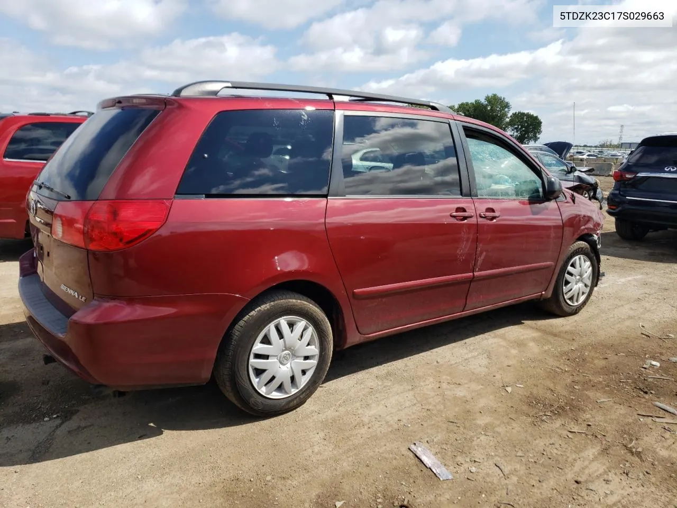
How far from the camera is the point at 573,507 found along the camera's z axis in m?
2.34

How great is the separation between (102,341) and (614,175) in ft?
28.0

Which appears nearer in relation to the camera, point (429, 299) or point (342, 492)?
point (342, 492)

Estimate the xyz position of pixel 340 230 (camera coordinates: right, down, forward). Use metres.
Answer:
(0.01, -0.14, 3.02)

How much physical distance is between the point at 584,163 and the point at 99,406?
31.7 m

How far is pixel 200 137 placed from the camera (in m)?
2.64

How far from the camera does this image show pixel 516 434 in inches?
114

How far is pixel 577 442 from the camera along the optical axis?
2.84 m

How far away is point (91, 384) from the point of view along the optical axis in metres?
2.79

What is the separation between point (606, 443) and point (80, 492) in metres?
2.69

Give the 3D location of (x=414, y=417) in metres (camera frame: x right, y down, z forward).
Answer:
(0.45, 0.96, 3.05)

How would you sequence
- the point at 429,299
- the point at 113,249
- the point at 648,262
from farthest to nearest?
1. the point at 648,262
2. the point at 429,299
3. the point at 113,249

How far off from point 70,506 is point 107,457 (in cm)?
36

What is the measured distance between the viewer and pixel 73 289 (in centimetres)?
259

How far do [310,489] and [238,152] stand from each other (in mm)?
1726

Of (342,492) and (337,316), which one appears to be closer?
(342,492)

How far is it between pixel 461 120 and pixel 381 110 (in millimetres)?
837

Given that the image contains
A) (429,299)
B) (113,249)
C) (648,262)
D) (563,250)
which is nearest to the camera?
(113,249)

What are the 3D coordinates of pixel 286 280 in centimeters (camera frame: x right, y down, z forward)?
(-29, 15, 283)

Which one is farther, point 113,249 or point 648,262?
point 648,262

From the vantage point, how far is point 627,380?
3.60 meters

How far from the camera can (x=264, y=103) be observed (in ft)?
9.54

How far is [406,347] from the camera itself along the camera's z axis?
4.09 meters
